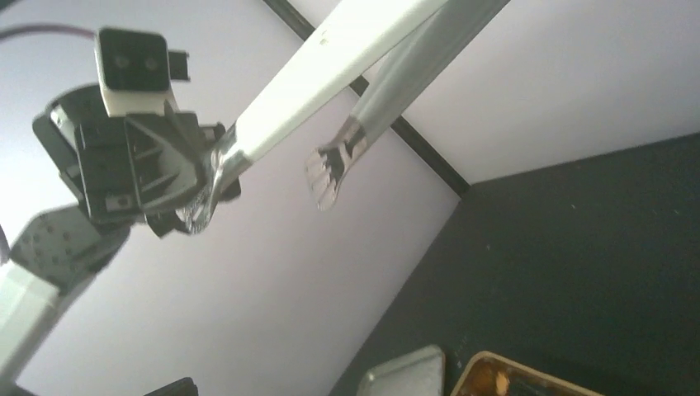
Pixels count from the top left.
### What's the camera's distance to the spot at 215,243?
About 73.0 cm from the camera.

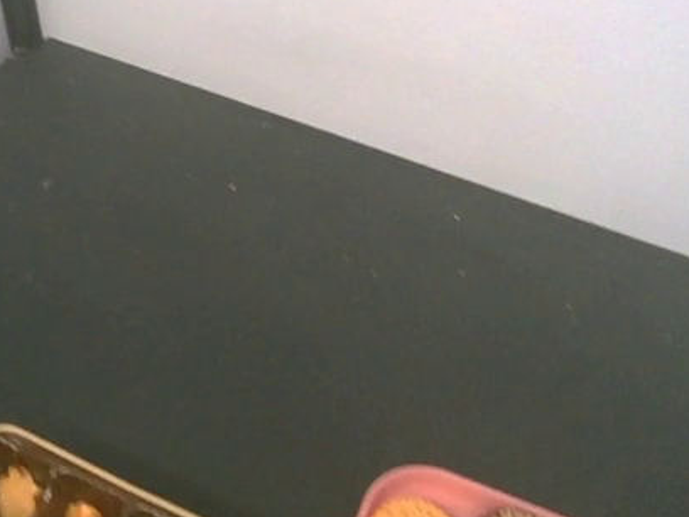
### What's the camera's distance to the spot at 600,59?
About 54.0 cm from the camera.

